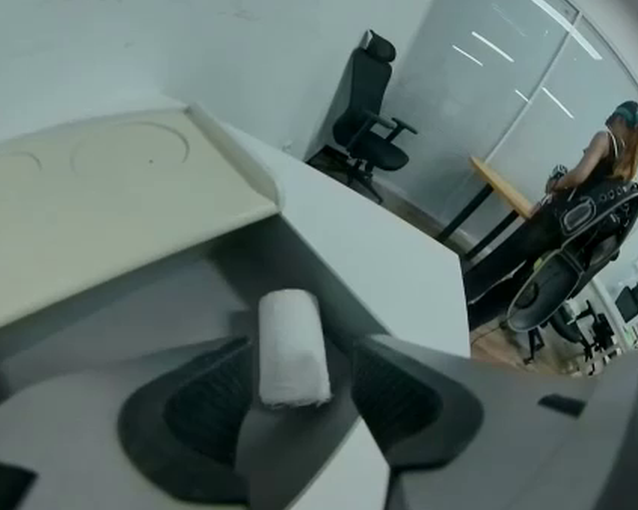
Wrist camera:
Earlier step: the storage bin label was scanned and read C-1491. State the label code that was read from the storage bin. The storage bin label read C-1491.
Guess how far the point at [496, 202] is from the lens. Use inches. about 68.6 inches
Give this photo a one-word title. Gripper
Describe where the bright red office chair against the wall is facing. The office chair against the wall is black, not bright red.
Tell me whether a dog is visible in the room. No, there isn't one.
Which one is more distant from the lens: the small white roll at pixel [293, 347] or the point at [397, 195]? the point at [397, 195]
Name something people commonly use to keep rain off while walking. An umbrella
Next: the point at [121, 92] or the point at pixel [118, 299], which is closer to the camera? the point at pixel [118, 299]
